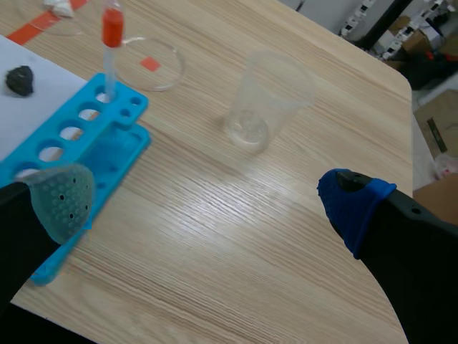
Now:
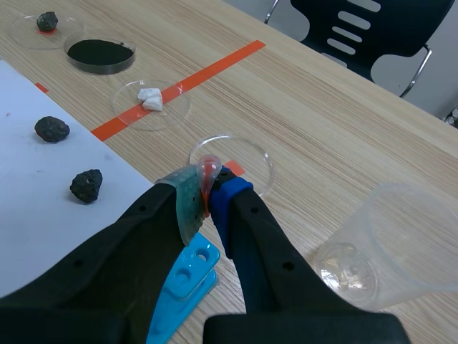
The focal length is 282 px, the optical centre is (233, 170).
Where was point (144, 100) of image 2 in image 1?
[53, 6]
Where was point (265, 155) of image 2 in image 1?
[174, 51]
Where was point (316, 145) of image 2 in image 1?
[218, 43]
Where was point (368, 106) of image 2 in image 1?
[259, 11]
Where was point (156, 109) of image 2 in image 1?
[67, 15]
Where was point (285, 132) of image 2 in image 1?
[191, 33]
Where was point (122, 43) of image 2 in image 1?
out of view
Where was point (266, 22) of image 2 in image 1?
out of view
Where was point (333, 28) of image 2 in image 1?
out of view
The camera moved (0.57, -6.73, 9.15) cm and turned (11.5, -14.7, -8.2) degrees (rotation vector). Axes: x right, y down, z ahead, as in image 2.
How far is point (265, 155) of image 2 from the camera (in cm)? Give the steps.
Same point in image 1: (174, 51)
Lens distortion: small
With the camera's turn undone = (174, 51) rotated by (-11.5, 14.7, 8.2) degrees = (261, 113)
Disparity in y = 113 − 155 = -42 px
Pixels from centre = 113 − 170 = -57 px
Depth = (focal length × move down − pixels from centre × move ahead) / disparity = (282 × (-6.73) − (-57) × 9.15) / (-42) = (-1897.86 − (-521.55)) / (-42) = -1376.31 / (-42) = 32.8 cm
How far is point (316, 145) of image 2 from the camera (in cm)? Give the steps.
Same point in image 1: (218, 43)
Lens distortion: small
With the camera's turn undone = (218, 43) rotated by (-11.5, 14.7, 8.2) degrees = (304, 108)
Disparity in y = 108 − 145 = -37 px
Pixels from centre = 108 − 170 = -62 px
Depth = (focal length × move down − pixels from centre × move ahead) / disparity = (282 × (-6.73) − (-62) × 9.15) / (-37) = (-1897.86 − (-567.3)) / (-37) = -1330.56 / (-37) = 36.0 cm
